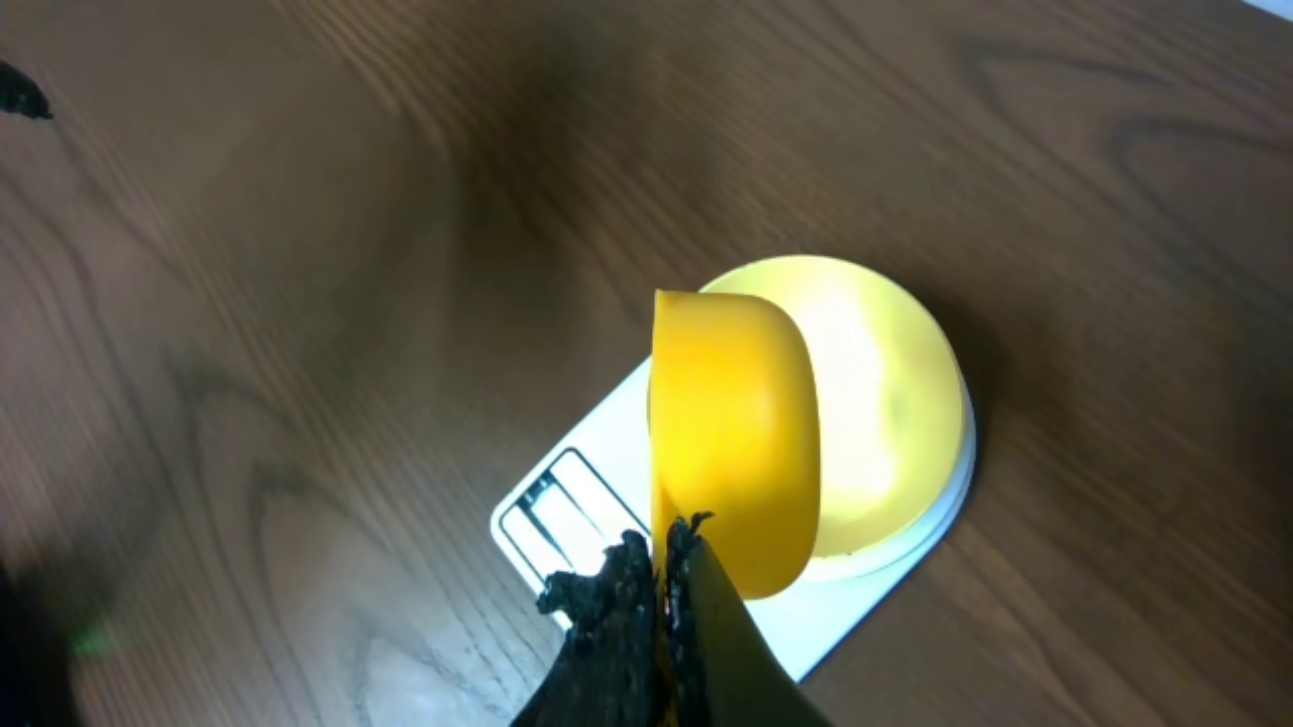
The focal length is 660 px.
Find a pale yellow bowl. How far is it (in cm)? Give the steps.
Pixel: (885, 374)
Edges: (802, 258), (910, 523)
Size in the image = sqrt((910 - 802)^2 + (523 - 258)^2) = 286 px
True size: about 11.0 cm
Distance from the camera = focal length * true size / size in the image = 660 * 11.0 / 286 = 25.4 cm
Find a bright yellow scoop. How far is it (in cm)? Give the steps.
Pixel: (734, 392)
Edges: (651, 445), (819, 445)
Size in the image = 819 - 651 = 168 px
True size: about 3.1 cm
Distance from the camera = focal length * true size / size in the image = 660 * 3.1 / 168 = 12.2 cm
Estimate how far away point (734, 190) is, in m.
0.378
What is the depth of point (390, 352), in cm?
39.1
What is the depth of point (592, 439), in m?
0.326
